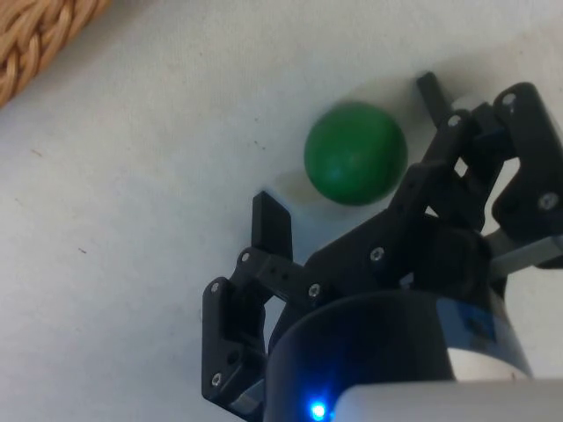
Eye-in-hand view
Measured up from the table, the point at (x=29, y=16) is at 0.066 metres.
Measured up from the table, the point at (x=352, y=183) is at 0.041 metres.
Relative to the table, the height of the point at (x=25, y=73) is 0.066 metres.
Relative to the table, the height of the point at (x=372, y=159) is 0.038 metres.
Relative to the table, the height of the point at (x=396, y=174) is 0.034 metres.
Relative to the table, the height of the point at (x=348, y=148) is 0.035 metres.
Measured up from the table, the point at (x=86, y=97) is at 0.000 metres.
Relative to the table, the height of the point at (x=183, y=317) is 0.000 metres.
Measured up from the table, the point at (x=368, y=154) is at 0.037 metres.
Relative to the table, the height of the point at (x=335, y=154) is 0.035 metres.
